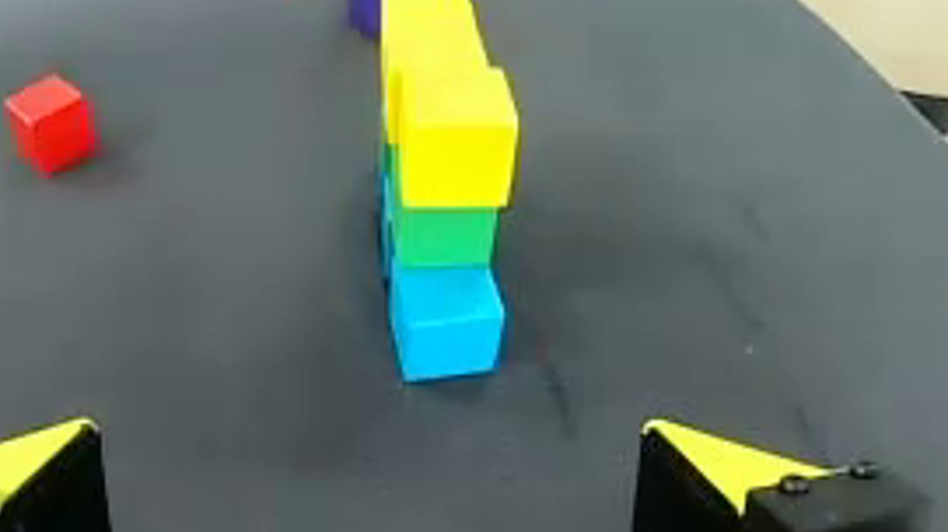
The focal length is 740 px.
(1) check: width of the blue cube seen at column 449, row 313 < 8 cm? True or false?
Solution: True
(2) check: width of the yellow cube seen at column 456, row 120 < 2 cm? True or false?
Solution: False
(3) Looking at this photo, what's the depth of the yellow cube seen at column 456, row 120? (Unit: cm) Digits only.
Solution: 19.4
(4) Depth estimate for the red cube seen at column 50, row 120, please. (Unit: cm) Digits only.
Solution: 30.1
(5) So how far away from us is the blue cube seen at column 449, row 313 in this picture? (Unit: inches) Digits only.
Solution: 8.6
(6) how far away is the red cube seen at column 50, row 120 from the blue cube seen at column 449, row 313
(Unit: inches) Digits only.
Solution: 7.8
